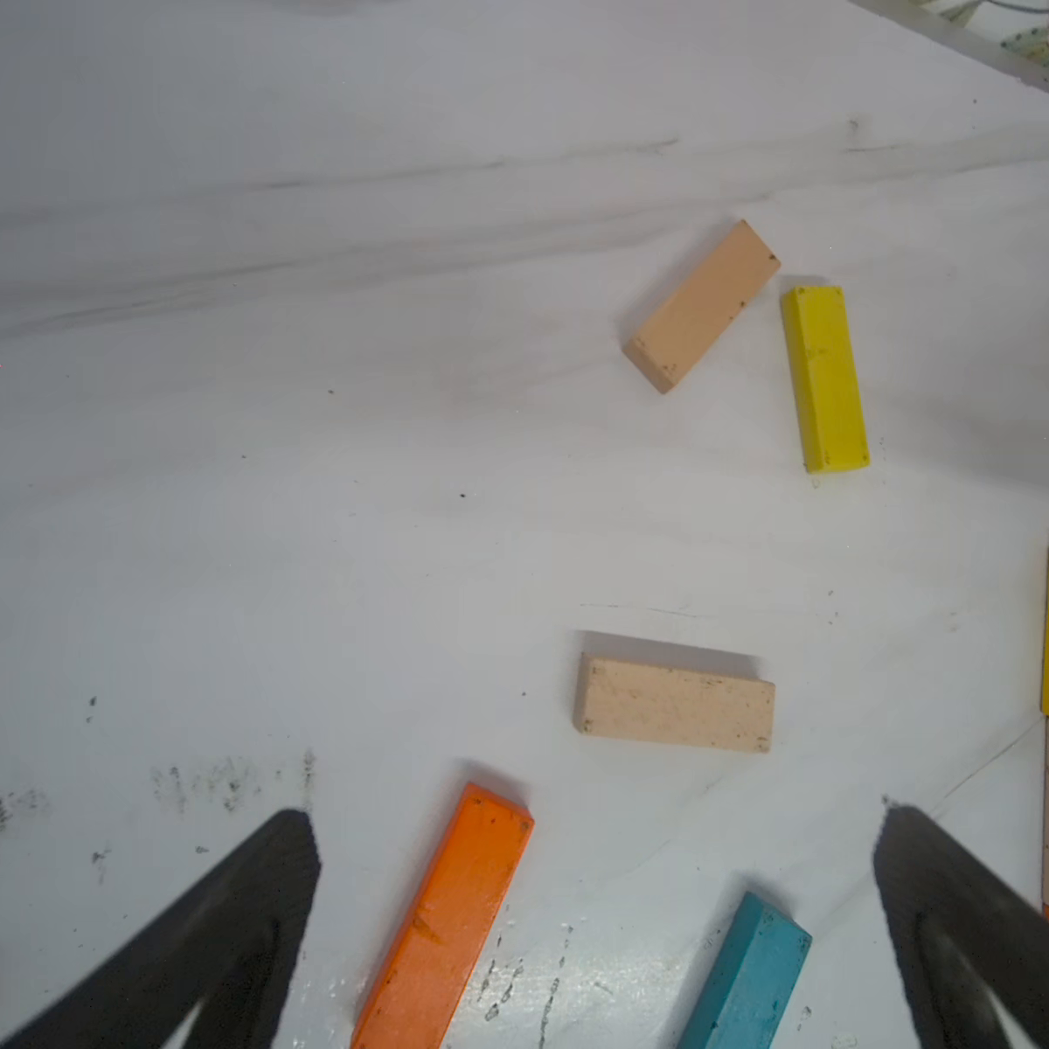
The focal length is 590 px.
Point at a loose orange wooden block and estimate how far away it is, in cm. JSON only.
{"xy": [444, 917], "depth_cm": 21.7}
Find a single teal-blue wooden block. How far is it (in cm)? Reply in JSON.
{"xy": [751, 976], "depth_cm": 24.5}
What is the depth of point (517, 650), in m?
0.248
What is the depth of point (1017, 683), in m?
0.322
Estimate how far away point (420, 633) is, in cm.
23.8
